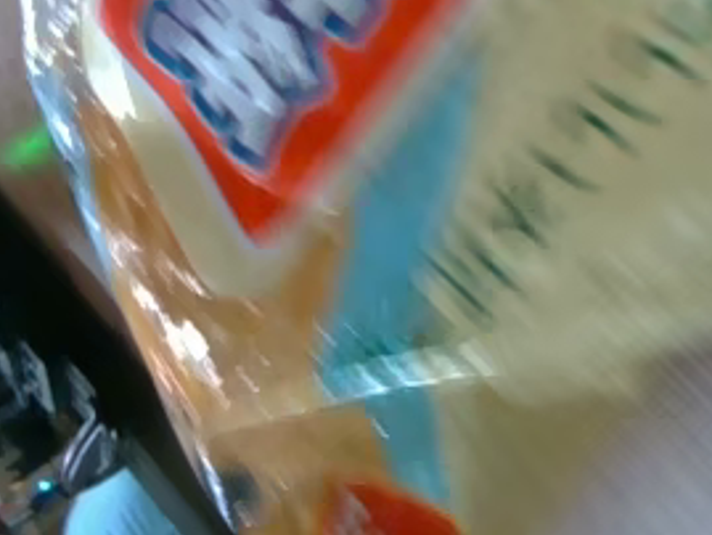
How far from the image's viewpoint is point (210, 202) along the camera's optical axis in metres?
0.10

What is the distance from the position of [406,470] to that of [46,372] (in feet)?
1.00

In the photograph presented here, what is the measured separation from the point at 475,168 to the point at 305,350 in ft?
0.10

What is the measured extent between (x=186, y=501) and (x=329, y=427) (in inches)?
10.53

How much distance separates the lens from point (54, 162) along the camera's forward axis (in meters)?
0.30

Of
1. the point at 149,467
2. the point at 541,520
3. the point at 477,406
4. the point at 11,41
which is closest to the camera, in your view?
the point at 477,406

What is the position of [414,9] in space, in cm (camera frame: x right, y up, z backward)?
(0.6, 2.5, -8.0)

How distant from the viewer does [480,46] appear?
0.07 m

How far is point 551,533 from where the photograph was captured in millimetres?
185

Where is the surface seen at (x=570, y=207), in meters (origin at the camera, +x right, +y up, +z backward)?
(0.018, 0.005, -0.073)

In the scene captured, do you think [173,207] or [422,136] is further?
[173,207]

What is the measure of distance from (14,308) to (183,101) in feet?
0.97

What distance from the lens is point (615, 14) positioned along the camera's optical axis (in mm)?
66

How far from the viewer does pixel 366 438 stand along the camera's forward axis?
97 mm

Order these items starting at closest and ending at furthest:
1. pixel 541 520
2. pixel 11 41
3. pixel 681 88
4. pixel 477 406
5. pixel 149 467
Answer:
1. pixel 681 88
2. pixel 477 406
3. pixel 541 520
4. pixel 11 41
5. pixel 149 467

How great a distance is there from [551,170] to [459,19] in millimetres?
16

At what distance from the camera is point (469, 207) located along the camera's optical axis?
0.259 ft

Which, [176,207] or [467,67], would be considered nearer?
[467,67]

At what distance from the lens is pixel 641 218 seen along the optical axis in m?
0.07

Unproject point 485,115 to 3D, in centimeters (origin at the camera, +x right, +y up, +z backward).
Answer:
(1.2, 1.4, -7.6)

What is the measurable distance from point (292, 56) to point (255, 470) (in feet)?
0.17

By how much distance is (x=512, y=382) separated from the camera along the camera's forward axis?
0.08 metres

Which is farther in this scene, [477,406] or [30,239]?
[30,239]
